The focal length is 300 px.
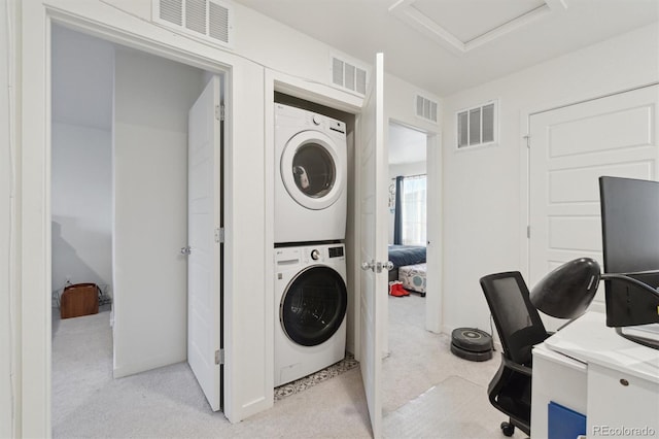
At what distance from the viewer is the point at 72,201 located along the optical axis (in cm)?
407

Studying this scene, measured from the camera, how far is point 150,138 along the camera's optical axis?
7.52 ft

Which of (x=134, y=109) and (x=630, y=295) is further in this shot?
(x=134, y=109)

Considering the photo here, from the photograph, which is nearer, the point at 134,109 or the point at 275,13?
the point at 275,13

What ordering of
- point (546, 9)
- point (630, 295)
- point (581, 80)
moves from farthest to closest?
point (581, 80)
point (546, 9)
point (630, 295)

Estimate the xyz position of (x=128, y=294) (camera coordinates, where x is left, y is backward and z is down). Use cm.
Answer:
(151, -221, 56)

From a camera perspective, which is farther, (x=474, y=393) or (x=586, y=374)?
(x=474, y=393)

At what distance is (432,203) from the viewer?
305 centimetres

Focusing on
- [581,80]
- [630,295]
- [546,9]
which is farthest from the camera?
[581,80]

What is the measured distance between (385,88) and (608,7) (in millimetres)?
1408

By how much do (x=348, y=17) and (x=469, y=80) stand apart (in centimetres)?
143

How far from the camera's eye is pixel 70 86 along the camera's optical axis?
2.92 metres

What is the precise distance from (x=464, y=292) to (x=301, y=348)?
1.72m

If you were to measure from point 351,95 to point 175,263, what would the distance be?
1.92 meters

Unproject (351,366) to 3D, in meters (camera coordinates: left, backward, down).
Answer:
(-0.17, -2.30, 1.14)

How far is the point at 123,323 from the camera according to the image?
2.19 metres

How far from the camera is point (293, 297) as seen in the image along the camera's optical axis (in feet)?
6.66

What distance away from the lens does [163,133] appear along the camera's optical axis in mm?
2332

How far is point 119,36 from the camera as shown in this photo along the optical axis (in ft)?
4.50

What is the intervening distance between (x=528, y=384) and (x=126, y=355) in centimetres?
256

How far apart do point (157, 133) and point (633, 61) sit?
3.40 meters

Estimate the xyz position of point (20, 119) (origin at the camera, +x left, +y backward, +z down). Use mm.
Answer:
(1208, -1152, -392)

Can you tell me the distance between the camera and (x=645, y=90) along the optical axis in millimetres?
1910
